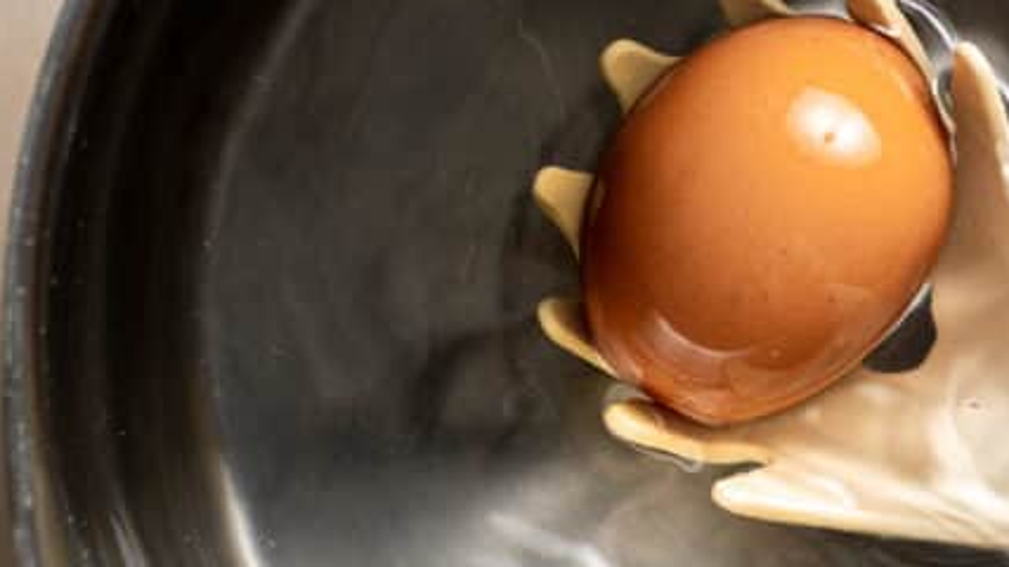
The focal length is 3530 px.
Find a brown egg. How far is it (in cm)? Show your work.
Position in the image: (766, 216)
Edge pixels: (651, 395), (887, 41)
Apparent span = sqrt((887 - 651)**2 + (395 - 41)**2) = 425 px
Physical span ~ 5.5 cm
Depth = focal length * physical span / apparent span = 3530 * 5.5 / 425 = 45.7 cm
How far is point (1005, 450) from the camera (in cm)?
46.3
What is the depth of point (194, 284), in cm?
48.9
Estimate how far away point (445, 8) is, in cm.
49.6
